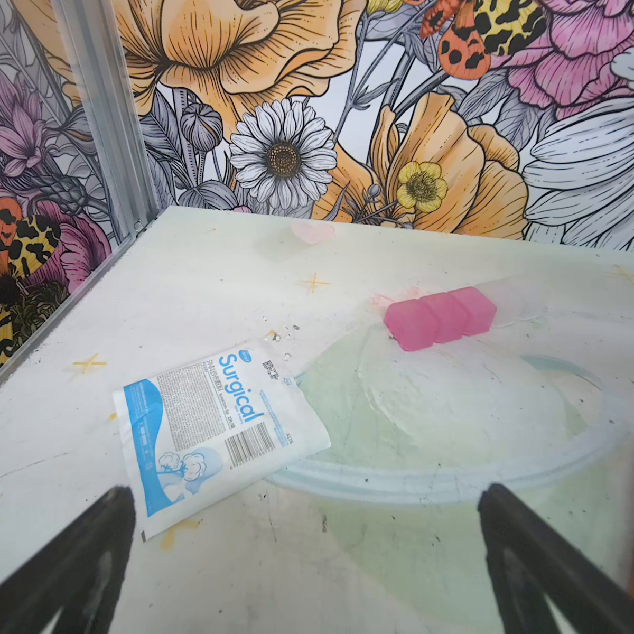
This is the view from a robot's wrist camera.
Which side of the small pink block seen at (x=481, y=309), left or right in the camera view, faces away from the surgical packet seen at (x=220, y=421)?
Right.
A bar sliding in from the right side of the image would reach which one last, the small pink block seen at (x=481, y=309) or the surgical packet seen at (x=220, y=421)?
The surgical packet.
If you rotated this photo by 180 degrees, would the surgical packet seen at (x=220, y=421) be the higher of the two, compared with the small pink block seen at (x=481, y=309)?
Yes.
